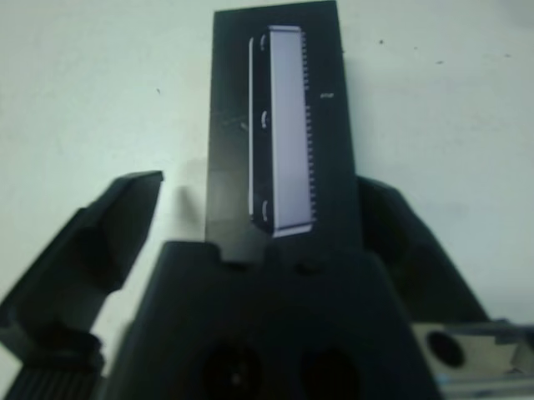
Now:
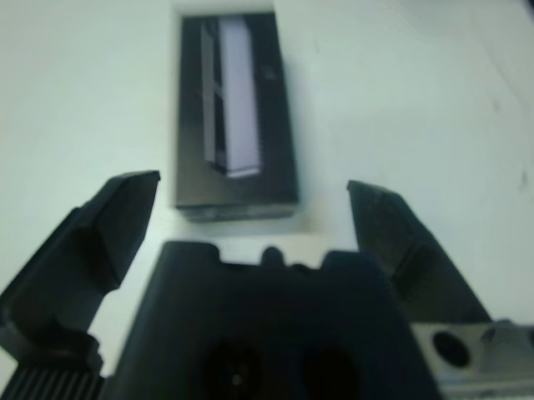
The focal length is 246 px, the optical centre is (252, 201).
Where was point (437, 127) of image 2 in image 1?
out of view
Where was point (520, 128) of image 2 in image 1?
out of view
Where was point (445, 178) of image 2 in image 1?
out of view
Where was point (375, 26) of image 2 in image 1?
out of view
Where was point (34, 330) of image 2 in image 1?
on the gripper
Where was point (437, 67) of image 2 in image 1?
out of view
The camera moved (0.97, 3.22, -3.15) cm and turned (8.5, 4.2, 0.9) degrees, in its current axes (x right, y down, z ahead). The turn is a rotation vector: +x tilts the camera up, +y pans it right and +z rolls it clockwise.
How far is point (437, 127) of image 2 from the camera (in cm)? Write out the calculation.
In image 1: out of view, so can't triangulate
Depth: about 14.8 cm
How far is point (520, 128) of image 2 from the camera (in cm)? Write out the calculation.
In image 1: out of view, so can't triangulate
Depth: about 14.6 cm
